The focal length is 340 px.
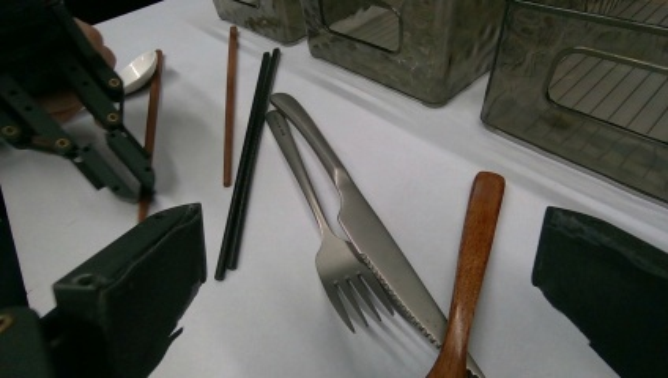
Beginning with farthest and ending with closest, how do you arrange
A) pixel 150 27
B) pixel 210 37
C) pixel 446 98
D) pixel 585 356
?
pixel 150 27 → pixel 210 37 → pixel 446 98 → pixel 585 356

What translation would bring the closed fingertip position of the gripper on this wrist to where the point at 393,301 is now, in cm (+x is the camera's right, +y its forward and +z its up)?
(1.8, 4.2, -4.2)

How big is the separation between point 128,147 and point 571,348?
0.25m

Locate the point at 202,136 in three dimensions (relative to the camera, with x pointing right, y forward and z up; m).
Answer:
(-0.100, 0.263, 0.042)

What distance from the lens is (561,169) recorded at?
0.623 feet

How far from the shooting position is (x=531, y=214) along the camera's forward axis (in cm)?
17.4

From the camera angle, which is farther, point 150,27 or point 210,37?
point 150,27

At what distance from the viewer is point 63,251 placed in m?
0.20

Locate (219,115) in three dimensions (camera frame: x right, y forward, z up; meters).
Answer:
(-0.092, 0.278, 0.061)

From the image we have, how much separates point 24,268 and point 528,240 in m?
0.28

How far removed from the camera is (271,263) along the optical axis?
17.8 centimetres

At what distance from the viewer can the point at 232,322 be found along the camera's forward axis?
0.16 meters

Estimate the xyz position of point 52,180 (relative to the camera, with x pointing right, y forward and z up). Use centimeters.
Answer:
(-21.0, 25.5, 0.8)

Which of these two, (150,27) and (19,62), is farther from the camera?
(150,27)

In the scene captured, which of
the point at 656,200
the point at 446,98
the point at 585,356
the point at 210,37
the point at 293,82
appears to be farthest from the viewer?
the point at 210,37

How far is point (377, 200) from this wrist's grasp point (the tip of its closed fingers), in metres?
0.09

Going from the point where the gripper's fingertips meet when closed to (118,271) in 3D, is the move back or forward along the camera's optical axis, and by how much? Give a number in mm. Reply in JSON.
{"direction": "back", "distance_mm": 54}

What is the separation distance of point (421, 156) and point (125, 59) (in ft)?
1.19

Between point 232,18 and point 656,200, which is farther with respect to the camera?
point 232,18

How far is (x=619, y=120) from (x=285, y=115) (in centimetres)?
21.7

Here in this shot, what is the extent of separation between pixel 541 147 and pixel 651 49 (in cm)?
6.9

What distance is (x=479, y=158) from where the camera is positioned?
0.20 meters

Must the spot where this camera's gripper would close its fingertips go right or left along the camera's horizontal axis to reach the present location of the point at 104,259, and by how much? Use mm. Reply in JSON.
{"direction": "left", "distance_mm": 51}

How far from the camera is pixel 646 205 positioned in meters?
0.17

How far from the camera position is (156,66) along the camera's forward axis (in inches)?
13.82

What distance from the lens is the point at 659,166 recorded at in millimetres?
159

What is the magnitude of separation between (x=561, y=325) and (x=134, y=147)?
24.3cm
